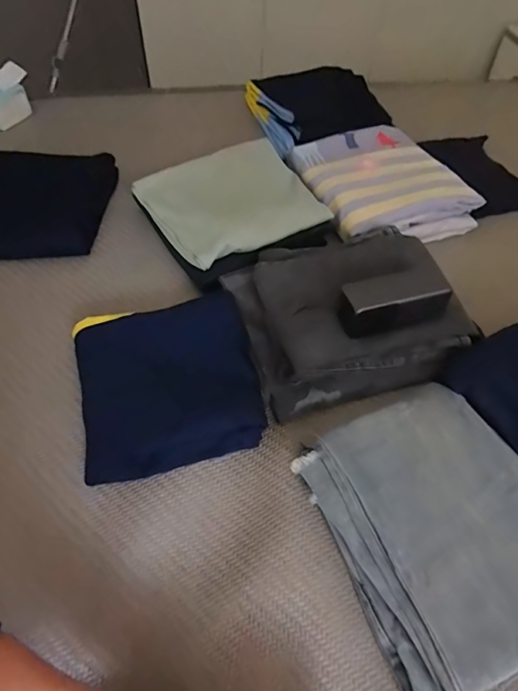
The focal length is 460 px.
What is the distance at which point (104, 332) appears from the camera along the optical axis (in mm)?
597

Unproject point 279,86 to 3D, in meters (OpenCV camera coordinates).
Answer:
(0.046, -0.576, 1.014)

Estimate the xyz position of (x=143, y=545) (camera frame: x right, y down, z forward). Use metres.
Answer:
(-0.120, 0.207, 0.471)

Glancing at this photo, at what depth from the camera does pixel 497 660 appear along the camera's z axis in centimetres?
38.6

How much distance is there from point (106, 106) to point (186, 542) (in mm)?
932

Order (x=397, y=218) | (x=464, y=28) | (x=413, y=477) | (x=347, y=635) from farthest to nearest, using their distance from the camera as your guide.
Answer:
1. (x=464, y=28)
2. (x=397, y=218)
3. (x=413, y=477)
4. (x=347, y=635)

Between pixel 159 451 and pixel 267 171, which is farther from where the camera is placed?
pixel 267 171

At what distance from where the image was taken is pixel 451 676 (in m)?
0.371

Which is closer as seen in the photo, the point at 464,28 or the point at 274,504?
the point at 274,504

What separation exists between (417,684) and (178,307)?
1.575ft

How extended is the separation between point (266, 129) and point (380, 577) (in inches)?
35.31

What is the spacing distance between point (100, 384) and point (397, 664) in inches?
16.92

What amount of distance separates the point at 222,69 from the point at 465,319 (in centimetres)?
153.4

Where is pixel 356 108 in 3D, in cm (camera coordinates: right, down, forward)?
(22.5, -55.0, 105.7)

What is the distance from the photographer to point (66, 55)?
5.820 feet

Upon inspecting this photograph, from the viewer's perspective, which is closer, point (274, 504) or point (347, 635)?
point (347, 635)

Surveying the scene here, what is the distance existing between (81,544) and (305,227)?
0.539m

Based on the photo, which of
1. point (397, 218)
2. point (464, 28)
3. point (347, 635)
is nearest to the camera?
point (347, 635)

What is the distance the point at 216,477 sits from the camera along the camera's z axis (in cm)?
50.9

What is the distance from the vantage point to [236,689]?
0.398 meters

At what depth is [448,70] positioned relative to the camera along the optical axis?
5.671 feet

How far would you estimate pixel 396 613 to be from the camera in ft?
1.337

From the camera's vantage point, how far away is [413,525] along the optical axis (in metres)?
0.447
